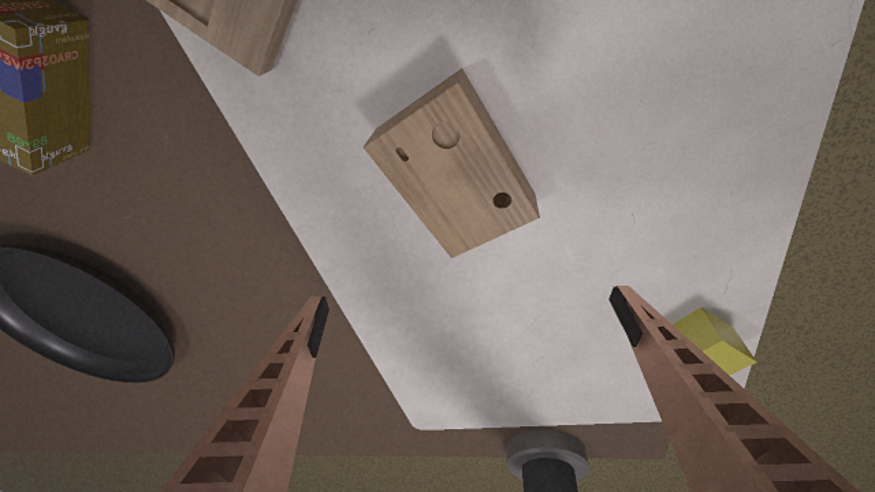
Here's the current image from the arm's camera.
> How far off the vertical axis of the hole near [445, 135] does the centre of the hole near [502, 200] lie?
5 centimetres
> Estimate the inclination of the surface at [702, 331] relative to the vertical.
0 degrees
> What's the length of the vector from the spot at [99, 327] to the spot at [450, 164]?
42 centimetres
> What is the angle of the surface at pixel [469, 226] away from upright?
90 degrees
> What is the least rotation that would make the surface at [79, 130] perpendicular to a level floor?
0 degrees
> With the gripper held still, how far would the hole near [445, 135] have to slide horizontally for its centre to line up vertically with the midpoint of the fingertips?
4 centimetres
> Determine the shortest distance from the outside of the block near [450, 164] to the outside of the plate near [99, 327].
27 centimetres
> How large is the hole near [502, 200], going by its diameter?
1 centimetre
